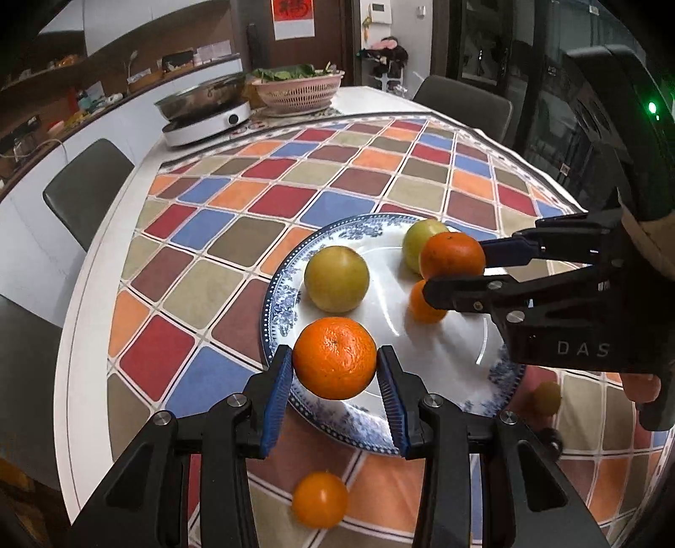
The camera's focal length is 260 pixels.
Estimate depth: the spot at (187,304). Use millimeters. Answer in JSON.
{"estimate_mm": 216}
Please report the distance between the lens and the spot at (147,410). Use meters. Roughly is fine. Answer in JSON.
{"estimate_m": 0.15}
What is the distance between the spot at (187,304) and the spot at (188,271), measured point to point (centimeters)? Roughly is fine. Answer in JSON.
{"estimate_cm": 5}
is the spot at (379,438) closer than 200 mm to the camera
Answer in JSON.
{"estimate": true}
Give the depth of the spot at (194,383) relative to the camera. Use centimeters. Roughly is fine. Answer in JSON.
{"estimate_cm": 17}
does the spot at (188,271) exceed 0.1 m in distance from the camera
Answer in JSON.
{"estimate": true}
